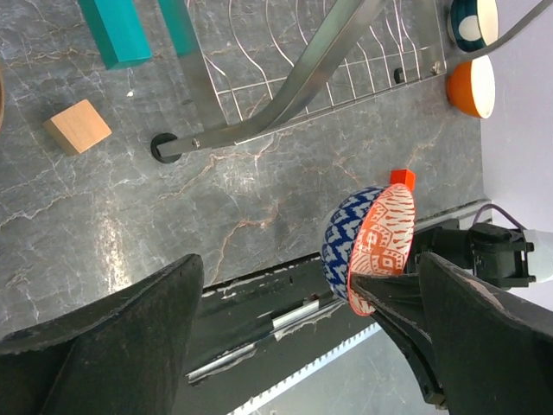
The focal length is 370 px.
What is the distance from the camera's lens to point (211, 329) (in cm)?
33.0

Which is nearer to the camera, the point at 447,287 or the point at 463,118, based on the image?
the point at 447,287

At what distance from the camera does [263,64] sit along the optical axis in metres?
0.368

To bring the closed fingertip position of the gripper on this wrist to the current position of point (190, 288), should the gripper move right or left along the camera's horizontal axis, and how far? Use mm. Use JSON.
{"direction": "left", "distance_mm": 42}

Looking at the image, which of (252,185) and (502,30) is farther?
(502,30)

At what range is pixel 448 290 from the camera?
0.336 ft

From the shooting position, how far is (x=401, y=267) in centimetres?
35.5

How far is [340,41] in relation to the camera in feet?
0.502

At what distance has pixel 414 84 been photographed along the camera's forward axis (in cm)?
56.1

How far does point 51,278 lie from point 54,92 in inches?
4.76

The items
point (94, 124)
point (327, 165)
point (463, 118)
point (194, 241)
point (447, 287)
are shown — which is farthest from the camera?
point (463, 118)

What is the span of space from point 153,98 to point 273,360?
265 mm

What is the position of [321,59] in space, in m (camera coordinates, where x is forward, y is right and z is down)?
(0.156, 0.019, -0.062)

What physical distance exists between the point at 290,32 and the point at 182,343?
35.6cm

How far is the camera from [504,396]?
7.2 cm

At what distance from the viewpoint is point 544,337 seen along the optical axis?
0.059 meters

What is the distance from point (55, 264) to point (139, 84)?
0.140 meters

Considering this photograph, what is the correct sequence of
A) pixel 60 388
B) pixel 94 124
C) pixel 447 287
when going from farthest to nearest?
pixel 94 124 → pixel 447 287 → pixel 60 388

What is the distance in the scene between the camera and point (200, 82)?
25.2 centimetres

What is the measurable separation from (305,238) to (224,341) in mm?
136

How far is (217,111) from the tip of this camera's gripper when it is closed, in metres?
0.142

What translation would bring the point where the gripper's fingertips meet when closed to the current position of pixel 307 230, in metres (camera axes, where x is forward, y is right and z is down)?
(0.261, 0.021, 0.006)

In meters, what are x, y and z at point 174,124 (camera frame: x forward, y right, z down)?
(0.309, -0.081, -0.067)

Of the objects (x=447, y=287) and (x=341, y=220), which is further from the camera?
(x=341, y=220)

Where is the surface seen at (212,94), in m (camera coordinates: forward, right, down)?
(0.247, -0.040, -0.073)

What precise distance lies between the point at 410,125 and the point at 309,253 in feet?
0.937

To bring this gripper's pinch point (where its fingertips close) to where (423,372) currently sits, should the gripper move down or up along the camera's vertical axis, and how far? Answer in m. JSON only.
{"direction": "down", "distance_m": 0.116}
